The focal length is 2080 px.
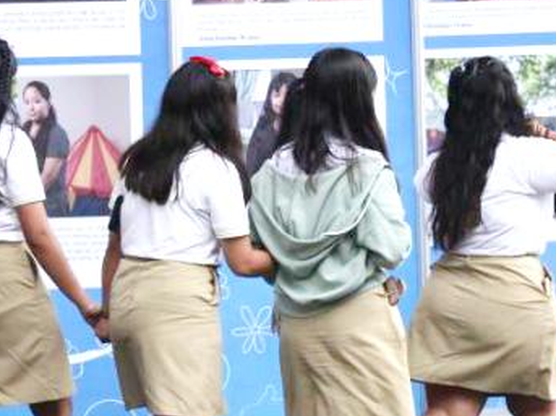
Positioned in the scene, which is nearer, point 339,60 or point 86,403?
point 339,60

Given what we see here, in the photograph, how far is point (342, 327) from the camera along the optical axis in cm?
654

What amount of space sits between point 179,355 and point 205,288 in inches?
9.2

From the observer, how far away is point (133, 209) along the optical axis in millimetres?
6473

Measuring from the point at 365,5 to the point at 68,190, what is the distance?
1.58m

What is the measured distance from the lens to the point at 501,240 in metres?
6.98

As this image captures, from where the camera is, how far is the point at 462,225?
695 centimetres

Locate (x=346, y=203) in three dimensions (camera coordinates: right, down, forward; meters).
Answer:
(0.21, -0.02, 6.49)

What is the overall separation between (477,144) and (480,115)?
10 centimetres

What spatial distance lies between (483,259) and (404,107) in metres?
2.12

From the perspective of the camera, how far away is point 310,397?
259 inches

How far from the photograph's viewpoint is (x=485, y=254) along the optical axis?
7.01m

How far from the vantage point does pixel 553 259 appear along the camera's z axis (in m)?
10.4

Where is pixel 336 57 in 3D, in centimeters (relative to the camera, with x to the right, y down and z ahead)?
(18, -48, 655)

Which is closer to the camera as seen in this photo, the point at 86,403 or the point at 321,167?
the point at 321,167

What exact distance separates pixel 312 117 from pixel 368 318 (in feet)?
2.16

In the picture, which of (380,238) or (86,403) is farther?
(86,403)

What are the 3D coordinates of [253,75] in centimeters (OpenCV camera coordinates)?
(-10, -57, 894)

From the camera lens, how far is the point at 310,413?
259 inches

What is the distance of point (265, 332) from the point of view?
893 centimetres

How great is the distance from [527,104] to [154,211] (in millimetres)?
4149
